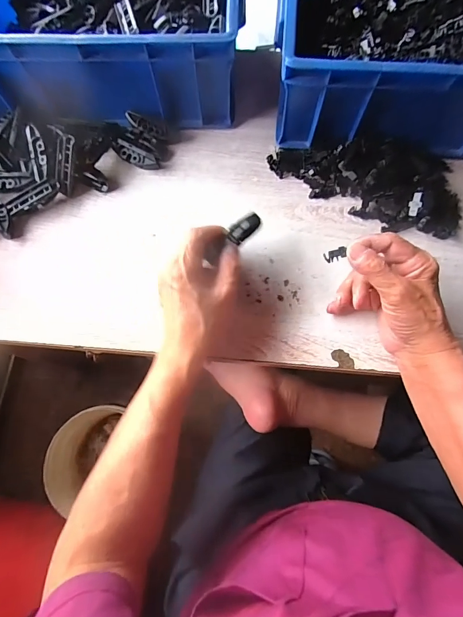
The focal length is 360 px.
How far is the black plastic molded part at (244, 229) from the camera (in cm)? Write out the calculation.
Endpoints: (228, 241), (258, 216)
Physical size: about 4.2 cm
Size in pixels = sqrt((258 - 228)^2 + (241 - 216)^2) = 39 px
Depth = focal length * physical size / size in pixels = 360 * 4.2 / 39 = 38.8 cm
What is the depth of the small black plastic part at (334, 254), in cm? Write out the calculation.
Endpoints: (324, 259), (346, 250)
Physical size: about 2.4 cm
Size in pixels = sqrt((346 - 324)^2 + (259 - 250)^2) = 24 px
Depth = focal length * physical size / size in pixels = 360 * 2.4 / 24 = 36.0 cm
